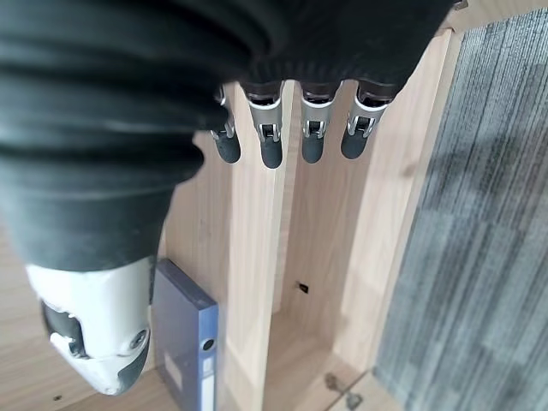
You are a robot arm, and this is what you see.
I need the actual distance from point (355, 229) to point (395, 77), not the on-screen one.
61.9 cm
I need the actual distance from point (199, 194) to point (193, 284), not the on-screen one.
17.7 cm
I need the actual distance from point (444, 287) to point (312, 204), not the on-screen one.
35.4 cm
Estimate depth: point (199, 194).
49.5 cm
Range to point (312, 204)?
73.5 cm
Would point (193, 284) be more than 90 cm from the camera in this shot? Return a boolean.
False
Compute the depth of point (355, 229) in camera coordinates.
66.3 cm
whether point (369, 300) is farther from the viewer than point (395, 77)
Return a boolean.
True
